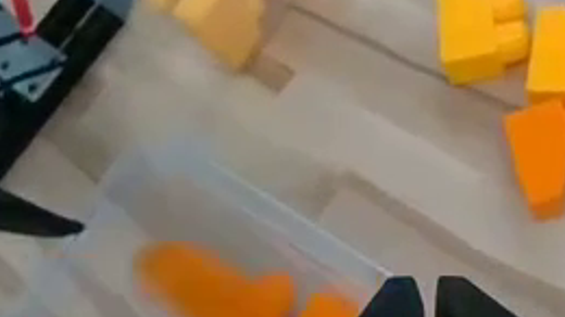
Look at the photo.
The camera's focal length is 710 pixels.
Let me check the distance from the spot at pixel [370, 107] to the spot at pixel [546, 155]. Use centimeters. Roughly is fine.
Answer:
15 cm.
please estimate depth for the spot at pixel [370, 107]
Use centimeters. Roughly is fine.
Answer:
52 cm.
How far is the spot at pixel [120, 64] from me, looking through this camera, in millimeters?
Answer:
665 mm.
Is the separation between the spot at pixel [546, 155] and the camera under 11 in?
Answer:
No.
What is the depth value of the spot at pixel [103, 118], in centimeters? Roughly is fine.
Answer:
65 cm.
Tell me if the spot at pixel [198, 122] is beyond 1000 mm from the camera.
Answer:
No.
